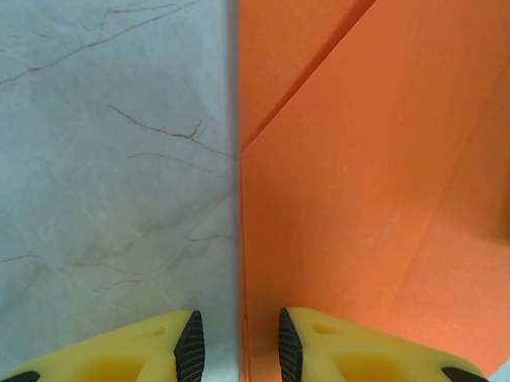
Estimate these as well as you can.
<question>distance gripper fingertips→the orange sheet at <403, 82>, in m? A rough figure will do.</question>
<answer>0.07 m</answer>
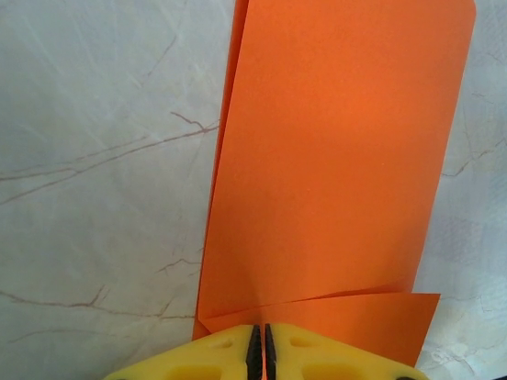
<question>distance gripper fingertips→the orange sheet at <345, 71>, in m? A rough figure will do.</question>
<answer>0.07 m</answer>
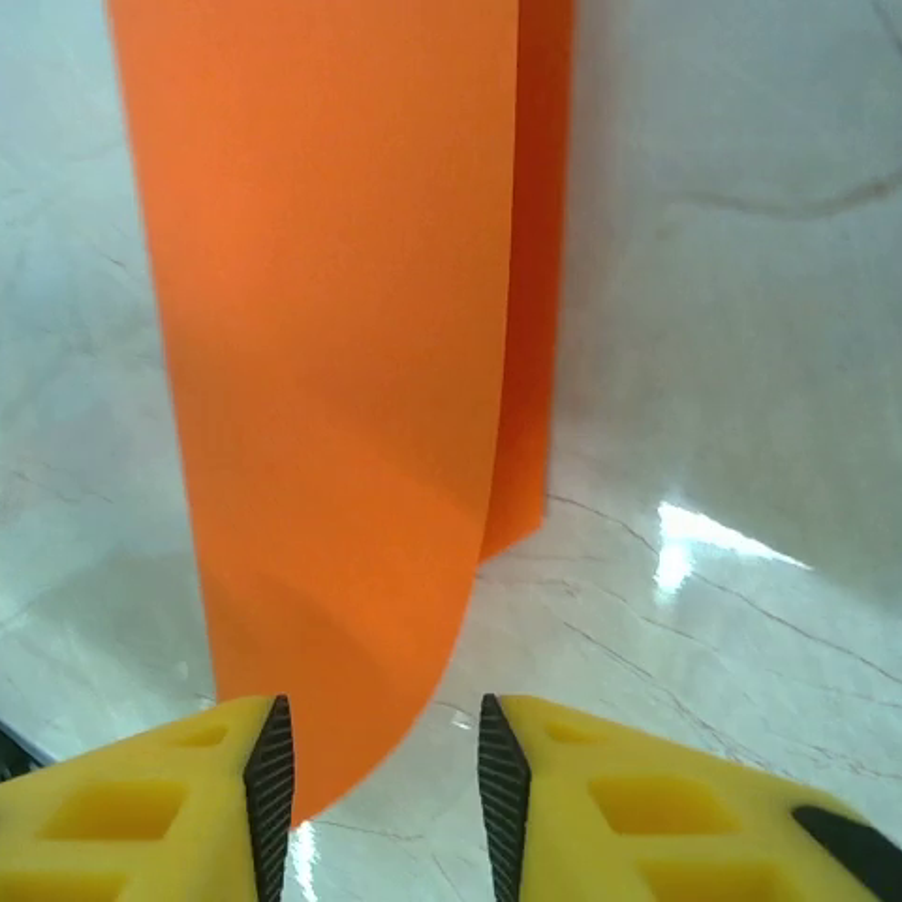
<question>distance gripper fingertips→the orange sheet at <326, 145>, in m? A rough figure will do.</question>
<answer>0.10 m</answer>
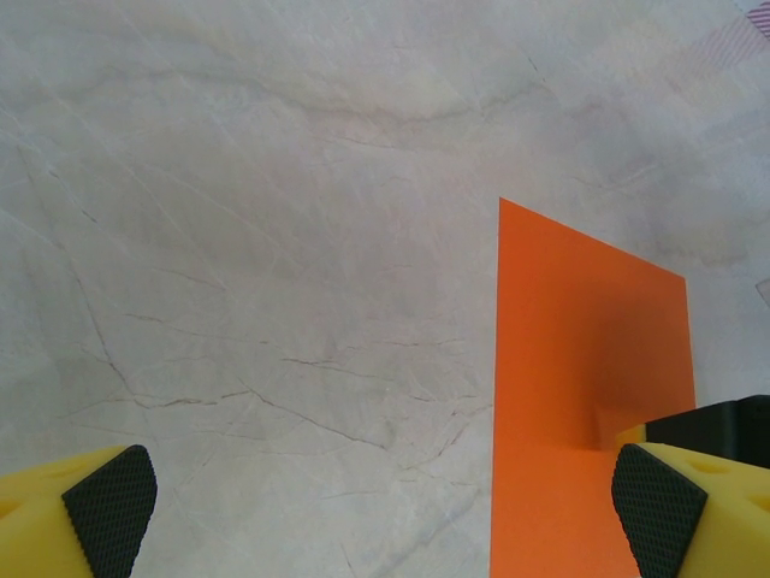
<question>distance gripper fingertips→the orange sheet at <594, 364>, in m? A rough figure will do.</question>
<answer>0.22 m</answer>
